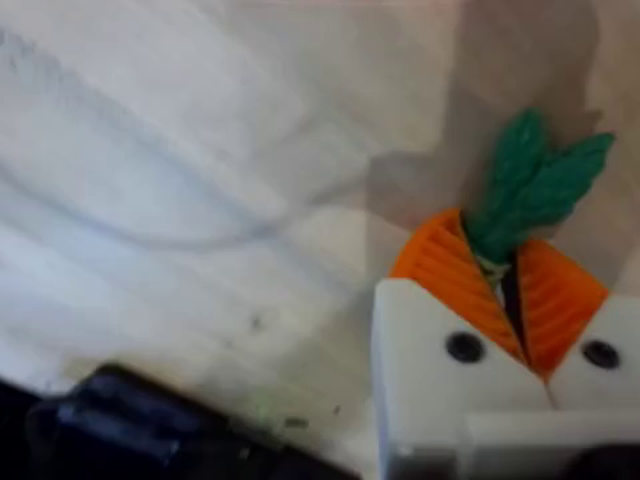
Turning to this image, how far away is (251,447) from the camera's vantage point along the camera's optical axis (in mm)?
295

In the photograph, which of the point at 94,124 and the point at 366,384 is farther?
the point at 366,384

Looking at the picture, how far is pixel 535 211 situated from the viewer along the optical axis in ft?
0.583

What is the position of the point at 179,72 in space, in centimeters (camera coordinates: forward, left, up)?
(17.3, 4.8, 5.8)

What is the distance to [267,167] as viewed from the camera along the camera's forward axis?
188 mm

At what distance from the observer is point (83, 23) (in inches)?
6.65

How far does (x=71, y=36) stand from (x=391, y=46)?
0.355 ft

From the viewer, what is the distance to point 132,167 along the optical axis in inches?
7.77

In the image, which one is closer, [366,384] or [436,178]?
[436,178]

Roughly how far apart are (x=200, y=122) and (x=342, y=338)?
0.385 feet

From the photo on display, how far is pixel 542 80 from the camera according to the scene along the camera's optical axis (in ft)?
0.509

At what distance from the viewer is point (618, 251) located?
18.5 cm

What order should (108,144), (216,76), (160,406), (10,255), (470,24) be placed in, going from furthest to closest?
(160,406) → (10,255) → (108,144) → (216,76) → (470,24)

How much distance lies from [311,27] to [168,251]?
11.4 centimetres

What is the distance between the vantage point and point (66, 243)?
224 millimetres

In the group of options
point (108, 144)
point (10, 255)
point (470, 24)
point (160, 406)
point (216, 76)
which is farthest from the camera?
point (160, 406)

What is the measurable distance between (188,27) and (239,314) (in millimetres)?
126

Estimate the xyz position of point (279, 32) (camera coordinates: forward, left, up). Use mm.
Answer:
(161, 13, 67)

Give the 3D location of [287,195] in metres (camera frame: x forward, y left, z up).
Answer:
(0.194, 0.013, 0.018)

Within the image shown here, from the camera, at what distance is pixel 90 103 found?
0.185m

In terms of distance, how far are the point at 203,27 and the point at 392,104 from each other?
6.7cm

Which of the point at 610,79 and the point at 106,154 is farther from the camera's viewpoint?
the point at 106,154

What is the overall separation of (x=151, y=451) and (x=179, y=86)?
220 mm
